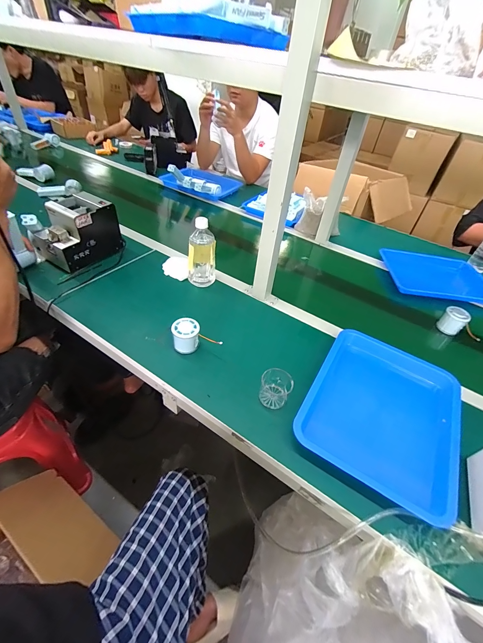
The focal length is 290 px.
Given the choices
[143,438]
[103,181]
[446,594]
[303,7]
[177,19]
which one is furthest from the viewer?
[103,181]

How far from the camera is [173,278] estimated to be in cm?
81.8

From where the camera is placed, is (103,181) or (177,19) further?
(103,181)

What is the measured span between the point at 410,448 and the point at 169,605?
0.513 m

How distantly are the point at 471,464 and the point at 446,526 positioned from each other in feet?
0.436

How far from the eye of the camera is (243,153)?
4.476 ft

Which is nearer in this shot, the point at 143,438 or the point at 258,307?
the point at 258,307

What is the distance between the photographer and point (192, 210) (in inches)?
52.31

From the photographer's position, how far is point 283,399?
0.565 metres

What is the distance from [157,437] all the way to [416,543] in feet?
3.362

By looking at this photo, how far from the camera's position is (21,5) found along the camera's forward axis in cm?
106.8

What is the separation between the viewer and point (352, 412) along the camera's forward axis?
578mm

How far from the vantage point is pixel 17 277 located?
58.2 cm

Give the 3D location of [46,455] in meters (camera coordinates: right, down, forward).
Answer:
(-0.586, 0.403, 0.863)

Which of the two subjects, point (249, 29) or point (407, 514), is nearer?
point (407, 514)

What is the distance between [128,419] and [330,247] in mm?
1029

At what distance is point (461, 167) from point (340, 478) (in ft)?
8.289

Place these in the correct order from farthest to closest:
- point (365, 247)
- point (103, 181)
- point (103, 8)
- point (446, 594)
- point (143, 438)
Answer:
1. point (103, 181)
2. point (365, 247)
3. point (143, 438)
4. point (103, 8)
5. point (446, 594)

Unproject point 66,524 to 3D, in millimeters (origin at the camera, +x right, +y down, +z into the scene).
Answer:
(-509, 590, 835)

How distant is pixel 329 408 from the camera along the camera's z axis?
572 mm

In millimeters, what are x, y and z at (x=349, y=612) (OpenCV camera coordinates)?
(164, 445, 438)

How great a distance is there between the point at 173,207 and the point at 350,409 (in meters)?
1.567

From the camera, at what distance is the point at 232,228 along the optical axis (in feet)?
5.459
